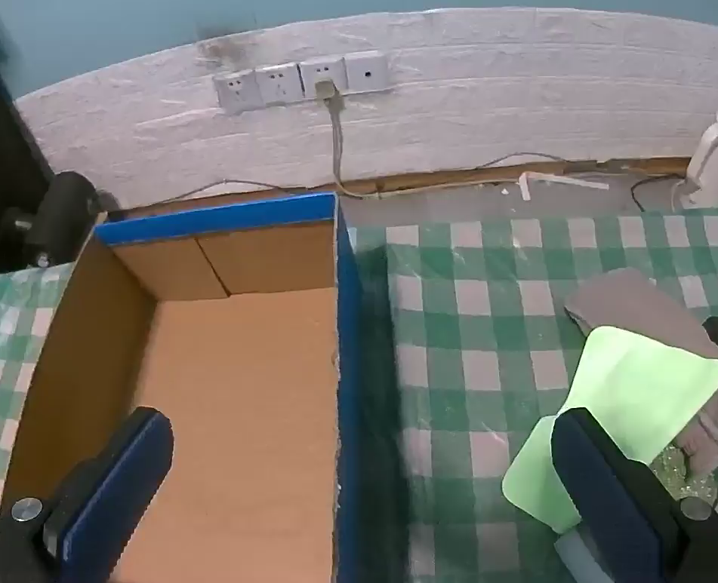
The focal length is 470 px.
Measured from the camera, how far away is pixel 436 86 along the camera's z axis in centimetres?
83.5

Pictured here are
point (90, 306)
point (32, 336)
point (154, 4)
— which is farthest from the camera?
point (154, 4)

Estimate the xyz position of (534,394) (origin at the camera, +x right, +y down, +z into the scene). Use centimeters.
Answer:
(13.8, 8.2, 34.2)

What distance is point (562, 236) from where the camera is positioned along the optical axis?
1.365ft

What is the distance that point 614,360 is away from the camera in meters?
0.323

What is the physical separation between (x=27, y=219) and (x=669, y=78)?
1.442 m

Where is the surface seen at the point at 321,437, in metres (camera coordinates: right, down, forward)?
(-0.028, 0.111, 0.338)

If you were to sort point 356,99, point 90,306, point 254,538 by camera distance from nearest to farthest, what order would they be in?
1. point 254,538
2. point 90,306
3. point 356,99

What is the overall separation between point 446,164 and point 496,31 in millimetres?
329

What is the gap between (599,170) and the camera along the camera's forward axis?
99.0 cm

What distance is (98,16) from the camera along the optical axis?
2.157 feet

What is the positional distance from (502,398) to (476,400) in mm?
22

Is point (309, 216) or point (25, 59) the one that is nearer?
point (309, 216)

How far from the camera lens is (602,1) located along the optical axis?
658mm

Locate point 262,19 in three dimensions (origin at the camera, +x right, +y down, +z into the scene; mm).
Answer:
(-173, -483, 713)

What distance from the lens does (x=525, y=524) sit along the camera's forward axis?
279mm

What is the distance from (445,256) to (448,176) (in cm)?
64.8

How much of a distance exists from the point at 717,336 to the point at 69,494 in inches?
17.11

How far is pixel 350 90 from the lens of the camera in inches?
33.15

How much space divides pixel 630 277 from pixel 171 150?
2.994ft

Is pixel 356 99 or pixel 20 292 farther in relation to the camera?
pixel 356 99

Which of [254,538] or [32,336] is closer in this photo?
[254,538]

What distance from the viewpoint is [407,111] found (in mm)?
883
